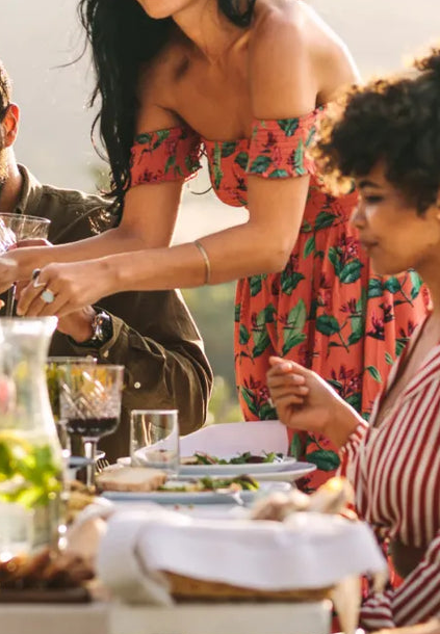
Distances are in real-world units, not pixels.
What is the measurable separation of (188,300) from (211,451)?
1804 centimetres

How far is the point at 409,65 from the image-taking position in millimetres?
2601

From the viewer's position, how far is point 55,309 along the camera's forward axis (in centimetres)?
312

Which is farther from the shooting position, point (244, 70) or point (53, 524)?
point (244, 70)

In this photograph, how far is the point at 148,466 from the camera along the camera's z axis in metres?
2.79

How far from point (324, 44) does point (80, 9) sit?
69cm

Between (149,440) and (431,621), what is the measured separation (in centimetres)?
76

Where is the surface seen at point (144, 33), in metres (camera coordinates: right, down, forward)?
(-0.19, -0.71, 3.85)

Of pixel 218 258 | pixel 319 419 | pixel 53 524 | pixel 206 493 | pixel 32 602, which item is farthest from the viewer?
pixel 218 258

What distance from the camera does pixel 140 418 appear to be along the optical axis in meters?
2.91

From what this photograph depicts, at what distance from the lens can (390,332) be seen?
3578 millimetres

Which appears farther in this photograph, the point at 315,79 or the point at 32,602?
the point at 315,79

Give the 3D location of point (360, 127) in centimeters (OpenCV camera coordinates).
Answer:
(23, -31, 249)

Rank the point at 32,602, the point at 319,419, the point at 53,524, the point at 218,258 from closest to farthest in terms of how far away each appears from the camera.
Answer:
1. the point at 32,602
2. the point at 53,524
3. the point at 319,419
4. the point at 218,258

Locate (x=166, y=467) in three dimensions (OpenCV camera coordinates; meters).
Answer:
(-0.09, 0.27, 2.77)

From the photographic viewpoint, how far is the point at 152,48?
3.86 metres

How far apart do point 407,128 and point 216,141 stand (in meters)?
1.36

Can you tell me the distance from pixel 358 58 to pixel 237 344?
16.7 metres

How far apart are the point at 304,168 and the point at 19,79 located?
17.9 metres

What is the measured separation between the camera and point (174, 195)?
382 centimetres

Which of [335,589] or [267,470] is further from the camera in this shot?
[267,470]

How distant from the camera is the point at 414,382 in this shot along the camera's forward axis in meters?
2.41

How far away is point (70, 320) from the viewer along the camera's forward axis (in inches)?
145
